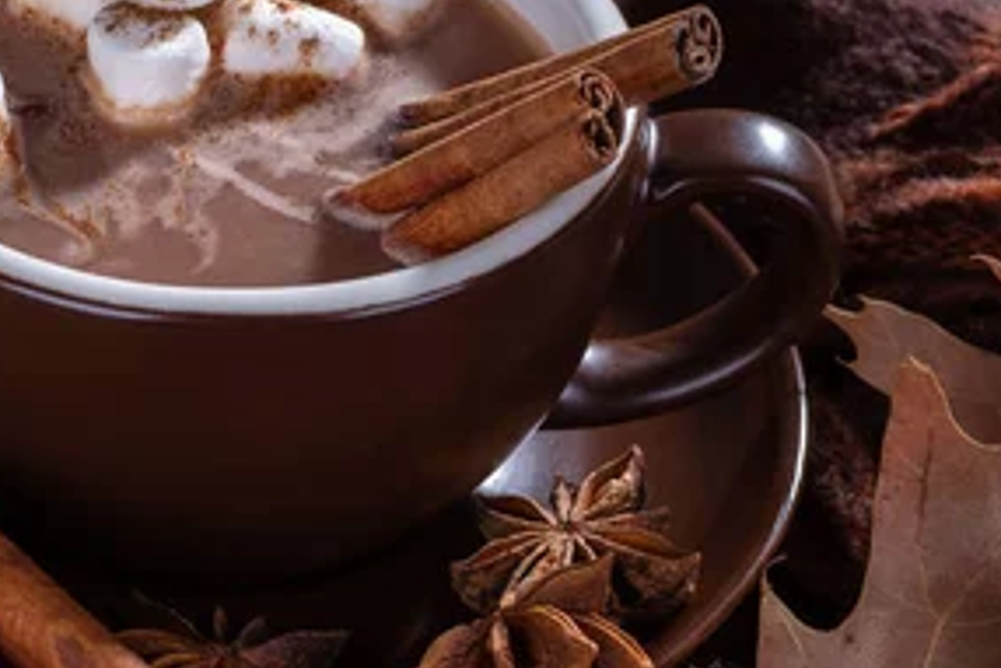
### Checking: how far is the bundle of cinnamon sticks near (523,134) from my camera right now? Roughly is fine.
0.53 metres

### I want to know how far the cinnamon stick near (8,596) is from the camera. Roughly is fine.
0.53 metres

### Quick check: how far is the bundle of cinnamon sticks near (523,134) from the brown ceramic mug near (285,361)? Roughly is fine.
0.04 metres

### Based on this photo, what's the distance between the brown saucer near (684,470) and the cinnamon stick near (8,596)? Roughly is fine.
0.11 metres

